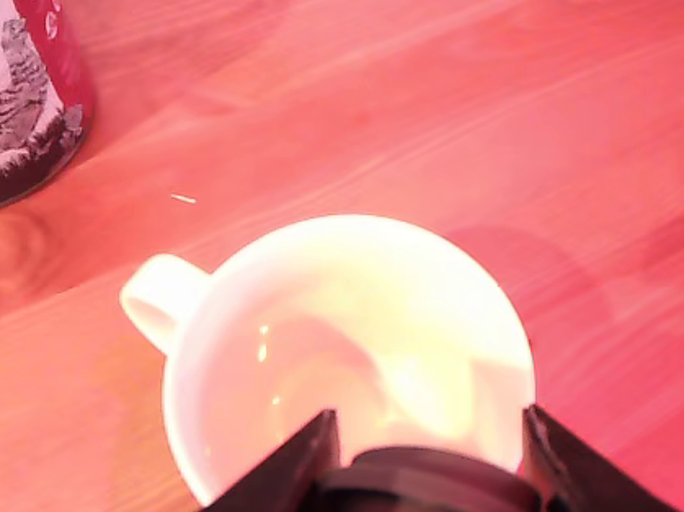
Quick one: depth of pixel (x=317, y=237)? In inches, please. Roughly is fine. 7
Is it pixel (x=645, y=240) or pixel (x=302, y=25) that's farther from the camera? pixel (x=302, y=25)
Estimate depth: pixel (x=617, y=80). In inches, please. Roughly is fine. 12
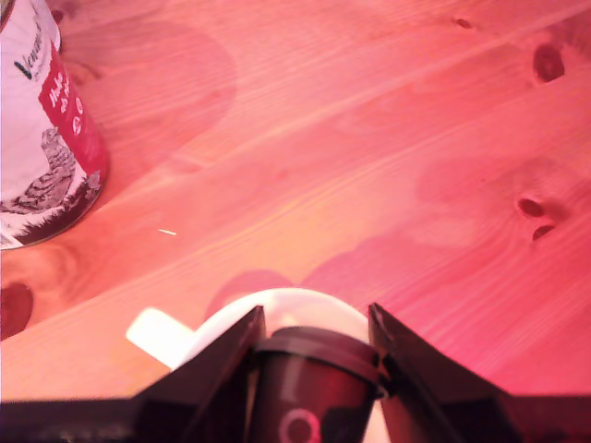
Quick one: depth of pixel (x=448, y=247)? In inches, please. Roughly is fine. 10
Is it pixel (x=117, y=118) or pixel (x=78, y=334) that's farther from the camera? pixel (x=117, y=118)
Estimate depth: pixel (x=138, y=162). In inches, please. Roughly is fine. 10
